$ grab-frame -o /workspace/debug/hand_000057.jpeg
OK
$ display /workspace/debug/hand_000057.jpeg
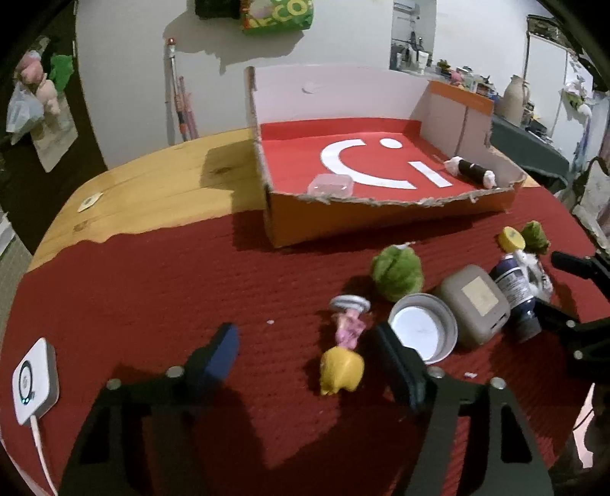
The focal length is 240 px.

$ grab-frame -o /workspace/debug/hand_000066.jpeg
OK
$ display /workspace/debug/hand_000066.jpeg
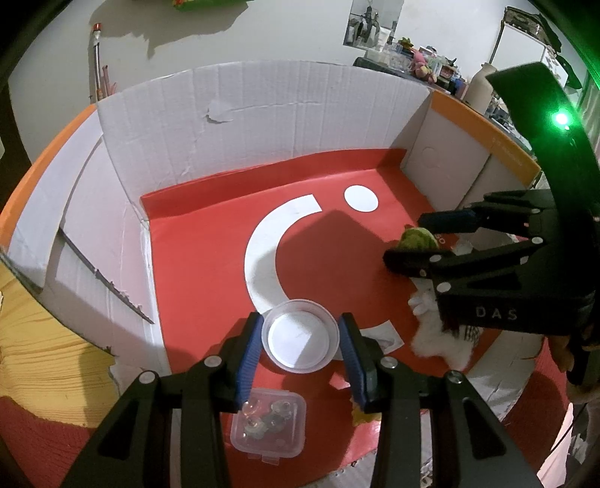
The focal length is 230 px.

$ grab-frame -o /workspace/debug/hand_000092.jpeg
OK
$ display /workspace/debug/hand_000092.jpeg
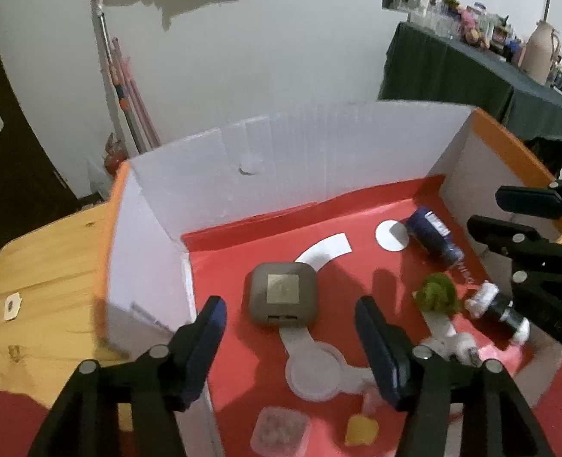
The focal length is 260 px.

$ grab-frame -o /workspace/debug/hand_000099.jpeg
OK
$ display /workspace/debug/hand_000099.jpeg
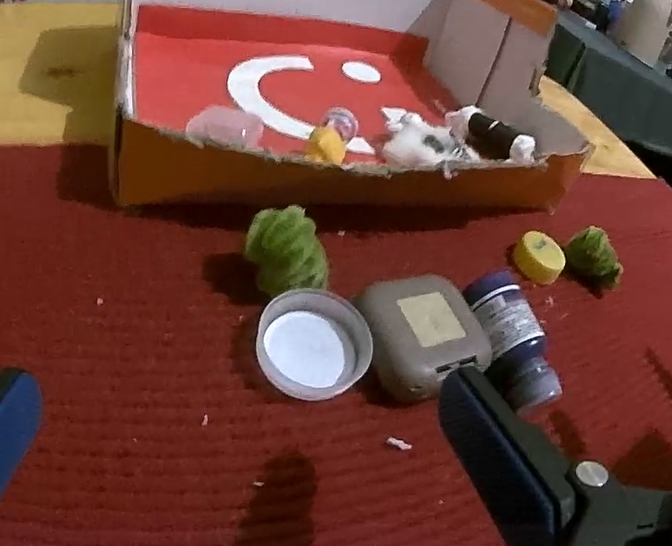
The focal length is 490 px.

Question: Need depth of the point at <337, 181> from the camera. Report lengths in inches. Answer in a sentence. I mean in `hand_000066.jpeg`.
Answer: The point at <337, 181> sits about 8.0in away.

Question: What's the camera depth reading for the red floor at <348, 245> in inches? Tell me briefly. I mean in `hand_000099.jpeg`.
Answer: 8.8in from the camera.

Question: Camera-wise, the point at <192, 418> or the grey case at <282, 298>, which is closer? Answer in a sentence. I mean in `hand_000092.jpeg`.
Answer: The point at <192, 418> is nearer.

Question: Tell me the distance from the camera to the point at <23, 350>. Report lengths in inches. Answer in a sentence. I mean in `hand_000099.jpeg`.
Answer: The depth is 5.4in.

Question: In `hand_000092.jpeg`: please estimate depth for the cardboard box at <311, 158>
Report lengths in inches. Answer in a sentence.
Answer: It's about 7.4in away.

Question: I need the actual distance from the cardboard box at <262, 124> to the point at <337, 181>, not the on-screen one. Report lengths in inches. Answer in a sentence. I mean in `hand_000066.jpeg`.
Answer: That's roughly 3.6in.

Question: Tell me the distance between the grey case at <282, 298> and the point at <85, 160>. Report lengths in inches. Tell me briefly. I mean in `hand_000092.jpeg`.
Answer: About 58.0in, straight-line.

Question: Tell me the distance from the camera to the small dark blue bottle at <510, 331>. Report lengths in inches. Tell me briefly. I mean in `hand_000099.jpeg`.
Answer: 7.2in.

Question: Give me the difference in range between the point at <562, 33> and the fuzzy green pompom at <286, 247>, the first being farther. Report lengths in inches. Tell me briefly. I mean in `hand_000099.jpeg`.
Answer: Looks like 26.6in.

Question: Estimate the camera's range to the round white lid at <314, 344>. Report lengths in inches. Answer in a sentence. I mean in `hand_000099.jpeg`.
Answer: I'd estimate 6.8in.

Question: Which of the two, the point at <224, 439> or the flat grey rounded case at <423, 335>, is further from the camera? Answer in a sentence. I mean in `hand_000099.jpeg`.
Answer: The flat grey rounded case at <423, 335> is farther.

